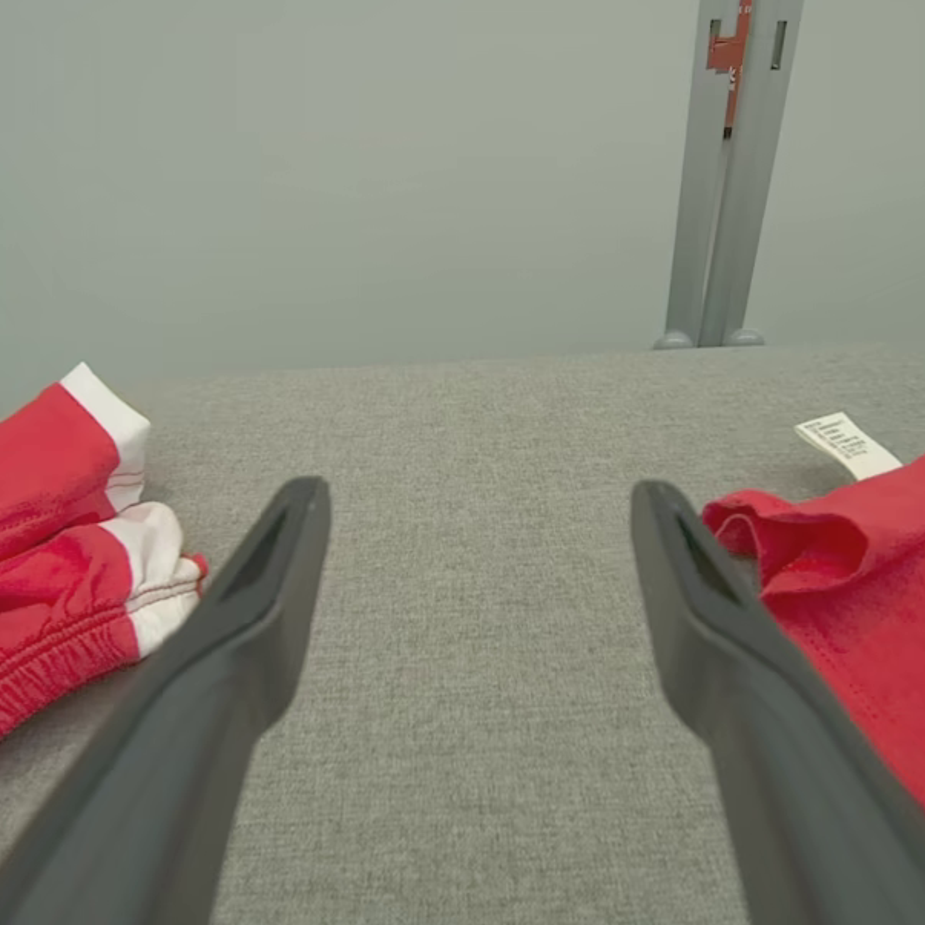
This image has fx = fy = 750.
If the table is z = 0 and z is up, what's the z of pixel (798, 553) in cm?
about 2.2 cm

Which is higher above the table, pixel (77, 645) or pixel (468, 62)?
pixel (468, 62)

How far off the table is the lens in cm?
about 17.8 cm

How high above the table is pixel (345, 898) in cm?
about 0.0 cm

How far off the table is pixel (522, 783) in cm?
about 0.0 cm

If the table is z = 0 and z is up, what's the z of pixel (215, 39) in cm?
about 13.3 cm

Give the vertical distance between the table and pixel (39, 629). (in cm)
about 3.6 cm

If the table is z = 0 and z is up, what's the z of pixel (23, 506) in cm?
about 3.5 cm

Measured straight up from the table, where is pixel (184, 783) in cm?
about 12.0 cm

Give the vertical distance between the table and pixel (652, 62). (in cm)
about 8.9 cm

